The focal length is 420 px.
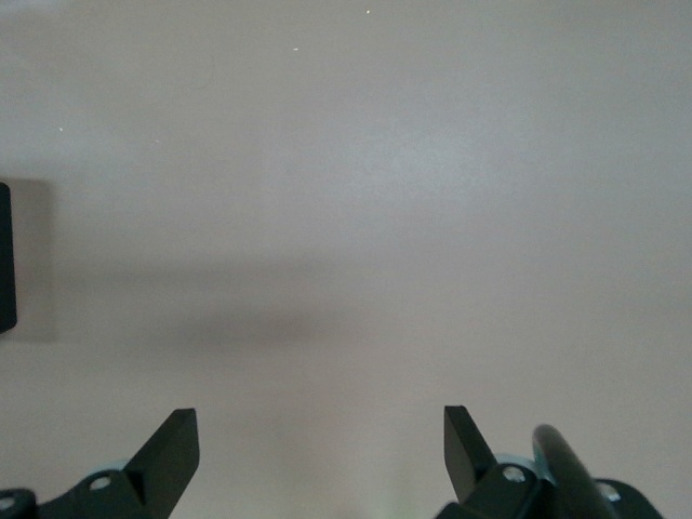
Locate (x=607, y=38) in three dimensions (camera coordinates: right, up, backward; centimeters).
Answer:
(36.5, 31.5, -58.5)

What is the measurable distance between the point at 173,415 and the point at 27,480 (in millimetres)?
753

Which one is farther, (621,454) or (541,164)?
(621,454)

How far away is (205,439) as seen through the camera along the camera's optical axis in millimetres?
670

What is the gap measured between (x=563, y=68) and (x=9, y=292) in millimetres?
877

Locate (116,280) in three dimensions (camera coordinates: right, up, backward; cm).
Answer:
(-35.6, -3.0, -63.6)

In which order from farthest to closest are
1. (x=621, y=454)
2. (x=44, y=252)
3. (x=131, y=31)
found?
(x=621, y=454) > (x=44, y=252) > (x=131, y=31)

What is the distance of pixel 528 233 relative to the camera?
0.625 metres

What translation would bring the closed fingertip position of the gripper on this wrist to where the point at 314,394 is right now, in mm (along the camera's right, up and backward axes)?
(-44, -150, -496)

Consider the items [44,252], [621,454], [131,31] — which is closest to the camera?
[131,31]

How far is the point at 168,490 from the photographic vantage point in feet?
0.421

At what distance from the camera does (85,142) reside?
0.607 meters

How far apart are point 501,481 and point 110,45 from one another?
713 mm

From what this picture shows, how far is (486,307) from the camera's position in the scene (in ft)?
2.102

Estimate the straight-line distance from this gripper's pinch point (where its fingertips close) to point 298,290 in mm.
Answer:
478

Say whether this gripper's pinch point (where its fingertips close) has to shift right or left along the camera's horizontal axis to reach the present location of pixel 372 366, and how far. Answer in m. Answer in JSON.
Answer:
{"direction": "right", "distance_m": 0.048}

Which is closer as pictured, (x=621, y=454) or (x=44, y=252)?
(x=44, y=252)

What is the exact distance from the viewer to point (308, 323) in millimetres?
644

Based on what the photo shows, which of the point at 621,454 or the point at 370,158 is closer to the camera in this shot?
the point at 370,158

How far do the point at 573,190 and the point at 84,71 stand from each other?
73.1cm

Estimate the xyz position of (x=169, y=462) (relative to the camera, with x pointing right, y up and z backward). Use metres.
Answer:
(-0.055, -0.061, -0.126)

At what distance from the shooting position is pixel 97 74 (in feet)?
1.950

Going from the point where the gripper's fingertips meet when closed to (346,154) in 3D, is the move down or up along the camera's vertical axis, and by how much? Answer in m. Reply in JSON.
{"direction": "up", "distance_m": 0.216}

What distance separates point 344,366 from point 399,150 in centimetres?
33.7

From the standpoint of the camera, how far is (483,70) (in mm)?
593

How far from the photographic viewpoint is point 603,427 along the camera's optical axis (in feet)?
2.188

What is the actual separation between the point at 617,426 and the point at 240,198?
0.695 meters
